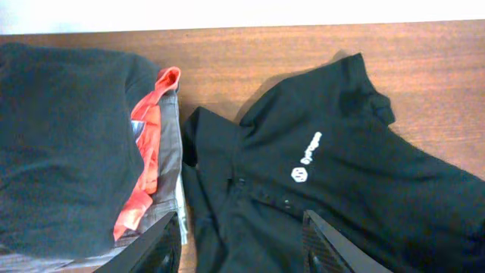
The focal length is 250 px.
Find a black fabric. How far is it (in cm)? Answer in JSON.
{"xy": [73, 90], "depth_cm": 29.6}
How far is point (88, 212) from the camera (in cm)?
25.6
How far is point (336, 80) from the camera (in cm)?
42.3
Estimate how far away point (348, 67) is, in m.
0.427
